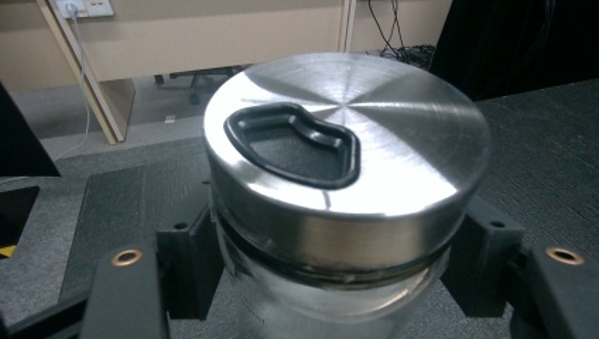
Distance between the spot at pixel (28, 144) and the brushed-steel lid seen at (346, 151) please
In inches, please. 52.8
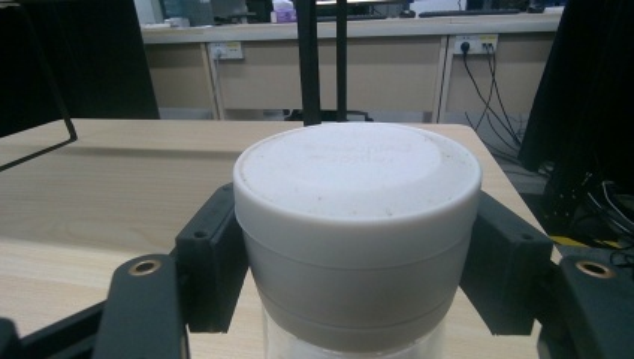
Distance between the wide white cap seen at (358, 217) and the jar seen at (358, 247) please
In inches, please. 0.2
